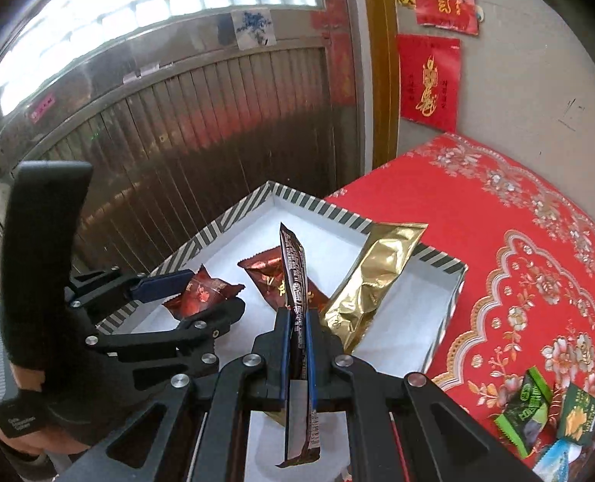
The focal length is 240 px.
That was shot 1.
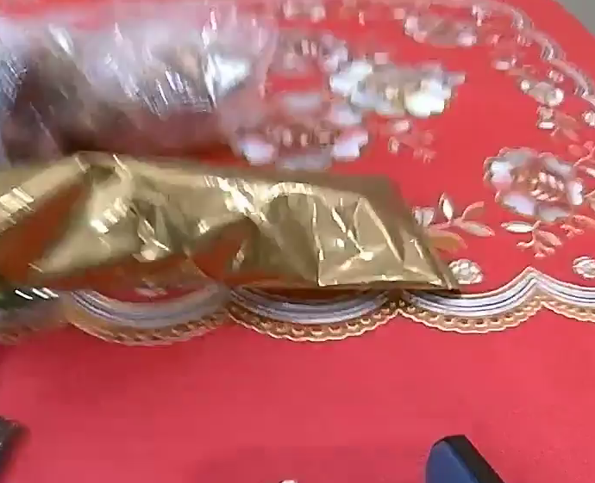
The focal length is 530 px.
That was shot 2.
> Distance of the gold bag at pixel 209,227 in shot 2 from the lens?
About 0.138m.
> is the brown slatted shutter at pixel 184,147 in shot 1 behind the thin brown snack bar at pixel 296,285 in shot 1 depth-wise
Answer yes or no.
Yes.
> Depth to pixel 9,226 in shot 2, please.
About 0.115m.
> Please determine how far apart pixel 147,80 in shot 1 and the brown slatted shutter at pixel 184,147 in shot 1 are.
About 0.141m.
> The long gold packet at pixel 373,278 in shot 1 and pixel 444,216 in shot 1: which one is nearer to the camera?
The long gold packet at pixel 373,278 in shot 1.
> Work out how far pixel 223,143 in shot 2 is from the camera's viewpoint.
About 0.215m.
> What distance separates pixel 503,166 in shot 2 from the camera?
About 0.214m.
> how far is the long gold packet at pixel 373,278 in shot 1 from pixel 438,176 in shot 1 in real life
About 0.266m.
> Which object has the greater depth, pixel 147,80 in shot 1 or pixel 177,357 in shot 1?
Pixel 147,80 in shot 1.
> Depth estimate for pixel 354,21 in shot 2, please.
About 0.308m.
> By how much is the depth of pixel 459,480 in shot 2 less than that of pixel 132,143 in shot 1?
0.182m.
